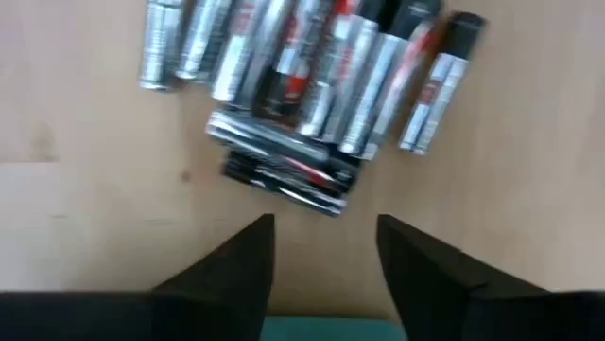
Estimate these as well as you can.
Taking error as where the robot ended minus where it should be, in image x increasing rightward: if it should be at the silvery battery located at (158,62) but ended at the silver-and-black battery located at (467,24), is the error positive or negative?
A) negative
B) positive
B) positive
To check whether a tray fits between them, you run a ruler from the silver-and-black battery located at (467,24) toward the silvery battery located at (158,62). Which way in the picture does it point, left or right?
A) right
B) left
B) left
